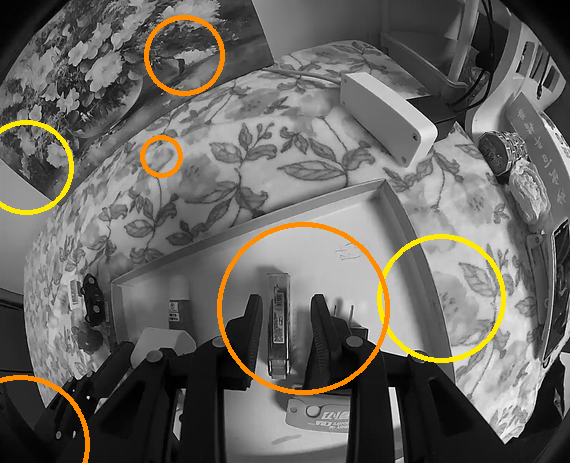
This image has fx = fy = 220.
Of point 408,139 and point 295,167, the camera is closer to point 408,139.
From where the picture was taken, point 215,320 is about 17.9 cm away.
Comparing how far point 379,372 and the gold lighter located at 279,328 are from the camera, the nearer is point 379,372.
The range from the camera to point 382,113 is 16.2 cm.
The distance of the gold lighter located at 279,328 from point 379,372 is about 9.8 cm.
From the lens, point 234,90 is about 25.7 cm away.
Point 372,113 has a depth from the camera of 17.5 cm.
